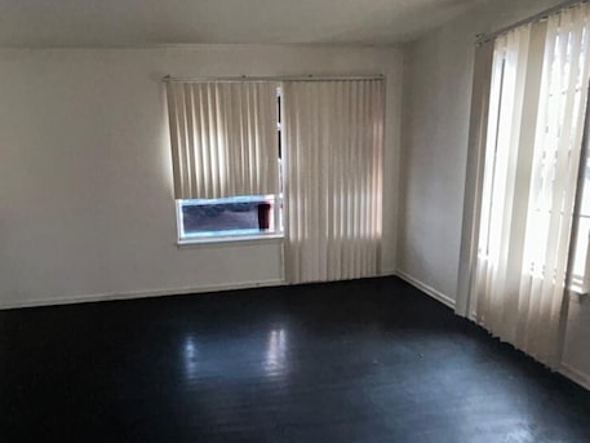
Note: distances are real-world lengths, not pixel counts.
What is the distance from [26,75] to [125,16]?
4.13ft

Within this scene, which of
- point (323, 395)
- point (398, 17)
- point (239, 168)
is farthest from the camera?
point (239, 168)

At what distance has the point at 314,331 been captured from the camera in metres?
2.84

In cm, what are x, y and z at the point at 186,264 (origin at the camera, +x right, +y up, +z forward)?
(-111, -43, 353)

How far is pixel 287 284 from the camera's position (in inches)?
149

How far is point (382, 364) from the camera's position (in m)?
2.42

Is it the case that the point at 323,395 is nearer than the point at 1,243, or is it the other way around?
the point at 323,395

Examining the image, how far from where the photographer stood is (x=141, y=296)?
135 inches

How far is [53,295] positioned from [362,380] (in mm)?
2911

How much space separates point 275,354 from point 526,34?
257cm

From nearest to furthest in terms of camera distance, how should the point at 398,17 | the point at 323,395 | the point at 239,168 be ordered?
the point at 323,395 → the point at 398,17 → the point at 239,168

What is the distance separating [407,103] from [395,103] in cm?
11

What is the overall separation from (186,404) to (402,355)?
144cm

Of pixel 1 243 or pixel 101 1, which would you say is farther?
pixel 1 243

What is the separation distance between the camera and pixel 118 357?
2391 mm

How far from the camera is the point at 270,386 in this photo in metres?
2.14

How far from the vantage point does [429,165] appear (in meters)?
3.49

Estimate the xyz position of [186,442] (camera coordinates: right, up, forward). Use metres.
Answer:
(-0.53, -1.07, 1.69)

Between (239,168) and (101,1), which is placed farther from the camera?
(239,168)

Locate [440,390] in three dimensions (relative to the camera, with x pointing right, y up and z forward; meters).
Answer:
(0.81, -0.96, 2.18)

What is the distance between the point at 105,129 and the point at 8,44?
991mm

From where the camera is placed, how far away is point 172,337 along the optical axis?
268 centimetres

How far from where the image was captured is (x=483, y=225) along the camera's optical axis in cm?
286
